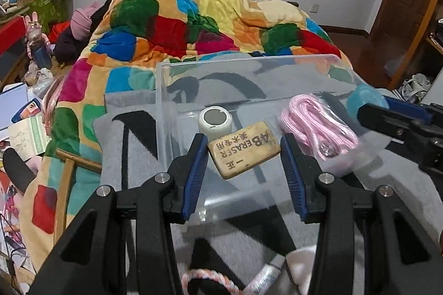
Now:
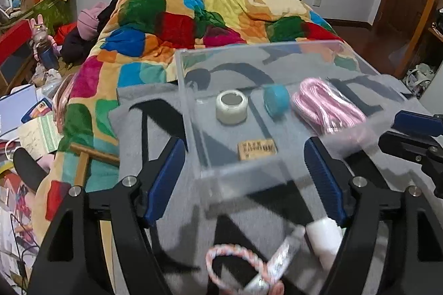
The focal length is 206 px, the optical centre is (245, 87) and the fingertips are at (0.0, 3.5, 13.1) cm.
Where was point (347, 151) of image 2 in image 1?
[335, 174]
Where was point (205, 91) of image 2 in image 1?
[191, 103]
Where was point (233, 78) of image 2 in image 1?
[223, 88]
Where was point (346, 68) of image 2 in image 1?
[340, 81]
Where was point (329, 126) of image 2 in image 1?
[318, 149]
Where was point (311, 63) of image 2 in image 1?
[304, 74]
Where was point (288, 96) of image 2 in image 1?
[276, 114]
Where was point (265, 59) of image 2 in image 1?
[256, 69]
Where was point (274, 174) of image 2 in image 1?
[257, 197]
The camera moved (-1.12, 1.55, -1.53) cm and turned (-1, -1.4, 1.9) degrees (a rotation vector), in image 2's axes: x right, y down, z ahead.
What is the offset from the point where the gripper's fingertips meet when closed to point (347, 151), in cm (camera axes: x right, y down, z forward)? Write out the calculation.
Match in image 1: (335, 174)
Lens distortion: too large to triangulate
Estimated depth ≈ 20.5 cm
Right of the camera ≈ 11.5 cm
Down from the camera ≈ 7.2 cm
From the fingertips = (right, down, depth) - fingertips = (11.5, 7.2, 20.5) - (0.0, 3.5, 13.1) = (11.5, 3.7, 7.4) cm
Between the fingers? no
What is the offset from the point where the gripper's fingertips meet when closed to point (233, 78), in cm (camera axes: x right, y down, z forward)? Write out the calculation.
Match in image 1: (223, 88)
Lens distortion: small
With the camera's turn undone = (223, 88) rotated by (1, 1.4, -1.9) degrees = (228, 85)
Disparity in y = 85 - 78 = 7 px, too small to triangulate
Estimated depth ≈ 28.0 cm
Right of the camera = (x - centre x) · depth / focal length = (233 - 245) · 28.0 / 206 = -1.6 cm
Down from the camera = (y - centre y) · depth / focal length = (78 - 87) · 28.0 / 206 = -1.2 cm
From the fingertips = (right, down, depth) - fingertips = (-1.6, -1.2, 28.0) - (0.0, 3.5, 13.1) = (-1.6, -4.7, 14.9) cm
Between the fingers? no
